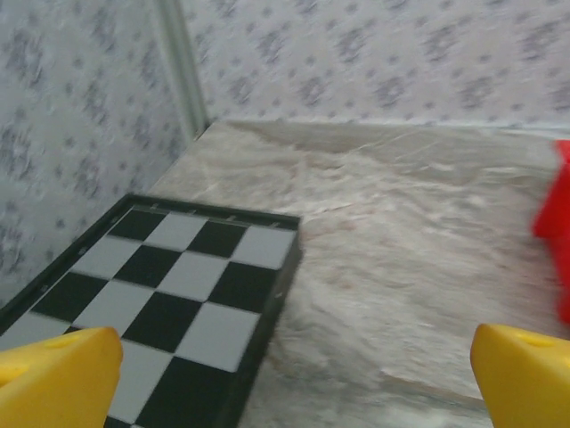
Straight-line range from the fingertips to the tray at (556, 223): 29.2 cm.
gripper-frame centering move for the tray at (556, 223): Right by 21.7 cm, down by 5.8 cm.
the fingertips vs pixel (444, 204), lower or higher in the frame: Lower.
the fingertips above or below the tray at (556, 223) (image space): Below.
